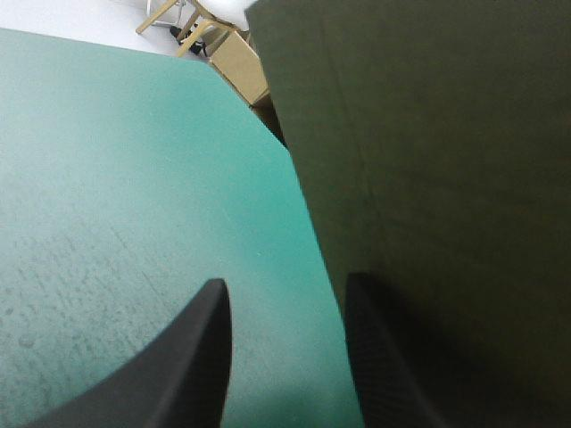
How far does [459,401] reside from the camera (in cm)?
6.3

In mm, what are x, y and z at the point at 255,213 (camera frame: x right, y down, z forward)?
(-33, 27, 549)

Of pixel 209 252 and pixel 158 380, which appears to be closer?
pixel 158 380

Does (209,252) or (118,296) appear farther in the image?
(209,252)

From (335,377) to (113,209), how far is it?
0.259m

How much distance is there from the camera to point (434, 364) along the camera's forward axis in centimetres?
7.4

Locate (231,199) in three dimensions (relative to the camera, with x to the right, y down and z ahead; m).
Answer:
(-0.062, 0.009, 0.539)

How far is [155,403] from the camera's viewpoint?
2.56 inches

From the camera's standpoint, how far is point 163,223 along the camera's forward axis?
0.436 m

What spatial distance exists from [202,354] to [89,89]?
1.653ft

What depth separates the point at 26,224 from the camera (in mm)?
343

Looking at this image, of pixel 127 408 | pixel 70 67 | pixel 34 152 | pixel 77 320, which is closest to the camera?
pixel 127 408

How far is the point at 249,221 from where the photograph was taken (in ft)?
1.731

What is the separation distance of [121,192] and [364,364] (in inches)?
14.84

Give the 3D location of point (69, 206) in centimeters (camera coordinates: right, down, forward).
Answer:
(-18.2, 1.2, 38.1)

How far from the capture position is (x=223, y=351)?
0.106 metres

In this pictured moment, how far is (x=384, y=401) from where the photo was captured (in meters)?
0.083

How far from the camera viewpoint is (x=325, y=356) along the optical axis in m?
0.430

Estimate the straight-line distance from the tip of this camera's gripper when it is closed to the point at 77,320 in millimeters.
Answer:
251

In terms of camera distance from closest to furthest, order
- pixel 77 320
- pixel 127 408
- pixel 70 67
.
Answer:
1. pixel 127 408
2. pixel 77 320
3. pixel 70 67

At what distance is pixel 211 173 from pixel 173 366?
48.5 centimetres

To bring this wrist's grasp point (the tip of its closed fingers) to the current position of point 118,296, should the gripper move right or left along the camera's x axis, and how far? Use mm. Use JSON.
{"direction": "left", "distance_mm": 130}

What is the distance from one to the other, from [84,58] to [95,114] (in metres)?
0.116

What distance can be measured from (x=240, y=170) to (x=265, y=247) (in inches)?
5.52

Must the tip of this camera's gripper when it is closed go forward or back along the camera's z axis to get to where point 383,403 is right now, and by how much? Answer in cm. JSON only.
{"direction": "back", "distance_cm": 3.5}

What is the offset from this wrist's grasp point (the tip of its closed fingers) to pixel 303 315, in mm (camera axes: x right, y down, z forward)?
(21, 96, 337)

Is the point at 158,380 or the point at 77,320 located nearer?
the point at 158,380
